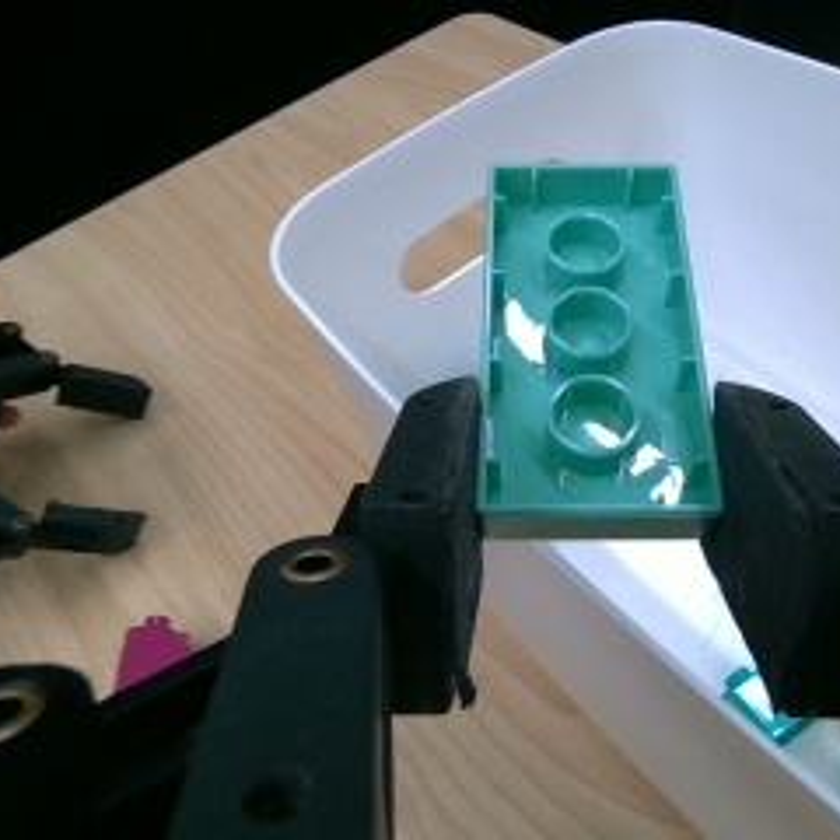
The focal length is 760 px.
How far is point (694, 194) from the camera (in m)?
0.32
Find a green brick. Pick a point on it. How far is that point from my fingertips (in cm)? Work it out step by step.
Where the fingertips would meet: at (593, 464), depth ≈ 11.2 cm
Green brick: at (593, 372), depth ≈ 11.2 cm
Forward = object depth − fingertip depth = 11.2 − 11.2 = 0.0 cm
Right of the fingertips ≈ 0.0 cm
Down from the fingertips ≈ -1.3 cm
Total distance = √(forward² + right² + down²) = √(0.0² + 0.0² + (-1.3)²) = 1.3 cm
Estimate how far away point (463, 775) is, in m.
0.27
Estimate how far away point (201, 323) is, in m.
0.43
